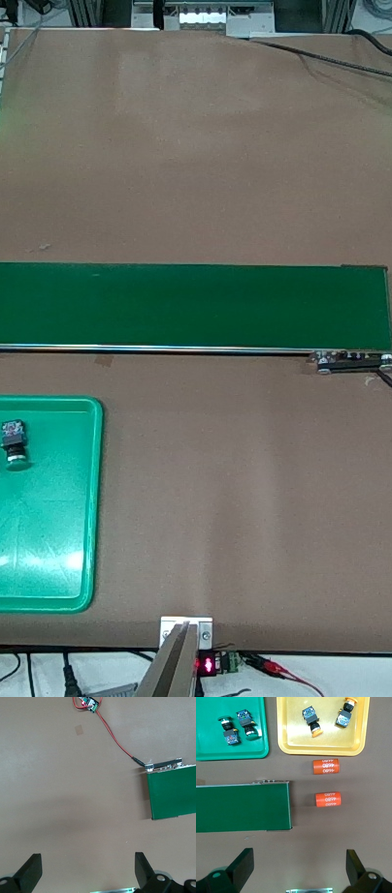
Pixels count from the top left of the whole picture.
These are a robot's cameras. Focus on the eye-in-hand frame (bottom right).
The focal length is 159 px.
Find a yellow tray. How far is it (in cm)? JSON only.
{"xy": [323, 742], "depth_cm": 50.5}
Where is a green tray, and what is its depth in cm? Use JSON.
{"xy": [204, 754], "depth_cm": 50.0}
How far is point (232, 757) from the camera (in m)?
0.488
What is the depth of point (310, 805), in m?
0.563
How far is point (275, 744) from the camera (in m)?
0.504
